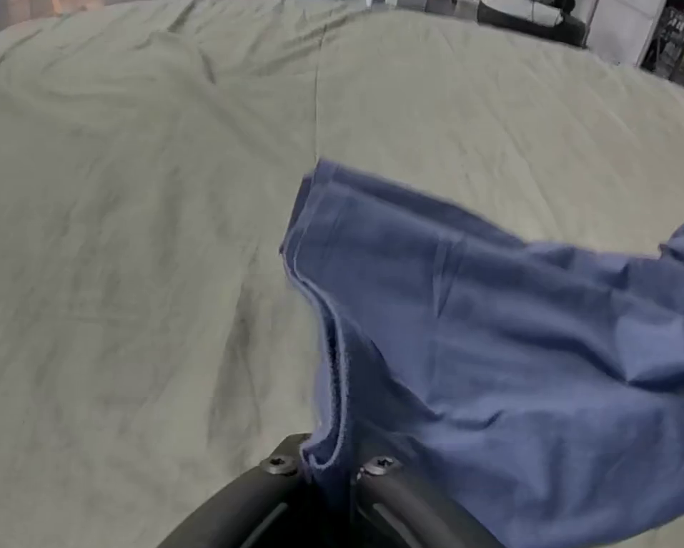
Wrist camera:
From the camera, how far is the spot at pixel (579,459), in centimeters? 17.5 centimeters.
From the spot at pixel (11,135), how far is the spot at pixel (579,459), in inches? 22.8 inches.
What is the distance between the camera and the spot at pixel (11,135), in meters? 0.342 meters.
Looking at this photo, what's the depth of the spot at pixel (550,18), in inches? 79.1 inches.
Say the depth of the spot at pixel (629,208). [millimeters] 367 millimeters.
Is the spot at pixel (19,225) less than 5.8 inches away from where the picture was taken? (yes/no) No.
